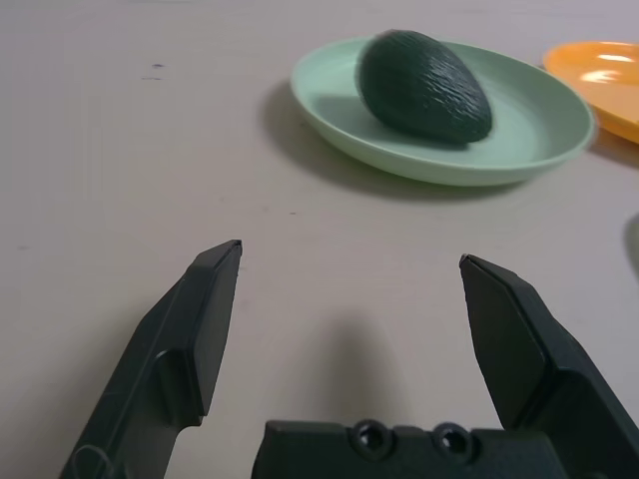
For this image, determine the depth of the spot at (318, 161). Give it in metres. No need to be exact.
~0.23 metres
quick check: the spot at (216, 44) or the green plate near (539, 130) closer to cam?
The green plate near (539, 130)
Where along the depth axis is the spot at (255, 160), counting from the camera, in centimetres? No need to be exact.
~23 centimetres
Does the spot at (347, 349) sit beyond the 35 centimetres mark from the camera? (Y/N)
N
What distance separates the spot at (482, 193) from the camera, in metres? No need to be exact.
~0.22 metres
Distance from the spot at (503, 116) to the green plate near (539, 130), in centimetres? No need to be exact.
~3 centimetres
